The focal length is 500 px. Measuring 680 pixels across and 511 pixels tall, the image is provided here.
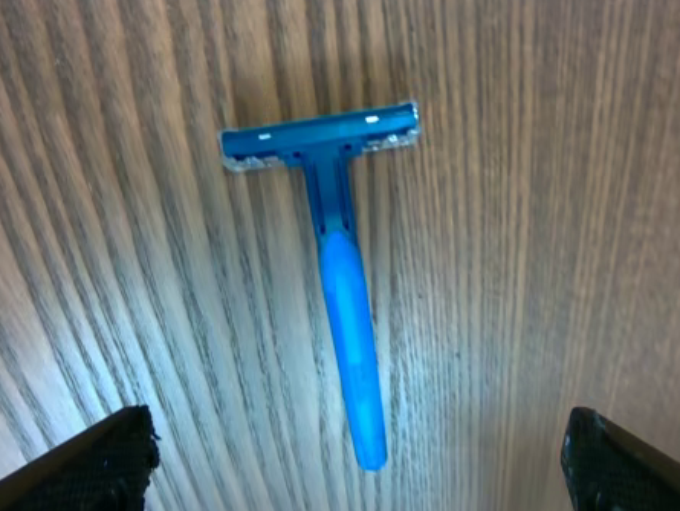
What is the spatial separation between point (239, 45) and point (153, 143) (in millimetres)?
29

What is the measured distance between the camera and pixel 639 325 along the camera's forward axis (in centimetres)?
14.7

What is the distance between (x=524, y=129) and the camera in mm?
115

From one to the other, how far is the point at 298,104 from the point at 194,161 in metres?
0.027

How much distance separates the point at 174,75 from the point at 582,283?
0.118m

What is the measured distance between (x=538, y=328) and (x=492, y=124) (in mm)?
65

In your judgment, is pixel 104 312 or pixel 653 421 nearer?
pixel 104 312

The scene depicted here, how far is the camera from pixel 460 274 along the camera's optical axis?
5.29 inches

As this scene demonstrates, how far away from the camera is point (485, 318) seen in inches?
5.61

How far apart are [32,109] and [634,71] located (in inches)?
5.26

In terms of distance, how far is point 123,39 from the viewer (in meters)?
0.102

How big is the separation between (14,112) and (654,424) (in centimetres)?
21.3

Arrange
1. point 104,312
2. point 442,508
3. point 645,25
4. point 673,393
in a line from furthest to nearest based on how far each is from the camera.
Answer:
1. point 442,508
2. point 673,393
3. point 104,312
4. point 645,25

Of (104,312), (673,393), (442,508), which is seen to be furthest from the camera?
(442,508)

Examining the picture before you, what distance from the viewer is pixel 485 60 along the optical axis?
0.352 feet

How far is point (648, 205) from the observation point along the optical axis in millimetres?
127

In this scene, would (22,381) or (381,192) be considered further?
(22,381)

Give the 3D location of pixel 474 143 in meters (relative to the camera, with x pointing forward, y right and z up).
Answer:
(0.116, 0.032, 0.027)

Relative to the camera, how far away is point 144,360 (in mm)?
142

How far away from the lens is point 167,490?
6.69 inches

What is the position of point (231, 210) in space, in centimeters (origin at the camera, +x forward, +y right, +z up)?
(12.1, -2.6, 1.1)

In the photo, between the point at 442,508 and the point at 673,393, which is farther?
the point at 442,508

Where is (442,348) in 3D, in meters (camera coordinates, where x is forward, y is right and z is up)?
(0.147, 0.031, -0.028)
